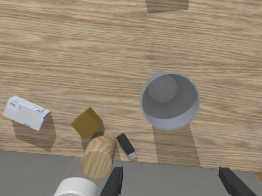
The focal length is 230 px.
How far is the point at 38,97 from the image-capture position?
433 millimetres

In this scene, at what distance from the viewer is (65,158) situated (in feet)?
3.746

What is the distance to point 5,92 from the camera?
43.2 centimetres

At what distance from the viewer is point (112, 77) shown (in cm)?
42.1

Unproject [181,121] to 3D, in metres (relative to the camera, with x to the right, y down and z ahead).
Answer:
(0.076, 0.035, 0.340)

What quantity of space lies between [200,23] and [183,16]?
0.032 metres

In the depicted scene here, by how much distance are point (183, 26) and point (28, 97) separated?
1.008 feet

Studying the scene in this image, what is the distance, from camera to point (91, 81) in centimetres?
42.4

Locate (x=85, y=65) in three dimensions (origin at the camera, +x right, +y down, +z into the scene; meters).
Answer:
(-0.080, -0.058, 0.417)

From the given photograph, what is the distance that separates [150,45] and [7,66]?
0.842 ft

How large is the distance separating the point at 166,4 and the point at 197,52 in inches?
3.91

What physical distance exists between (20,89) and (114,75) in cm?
17.4

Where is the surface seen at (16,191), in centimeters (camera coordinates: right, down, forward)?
(-42.4, 34.8, 88.0)

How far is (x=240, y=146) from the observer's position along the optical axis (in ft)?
1.469

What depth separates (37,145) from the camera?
456 mm

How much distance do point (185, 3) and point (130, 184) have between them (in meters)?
0.795

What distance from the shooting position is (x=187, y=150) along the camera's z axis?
452 mm

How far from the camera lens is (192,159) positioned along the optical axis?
17.96 inches
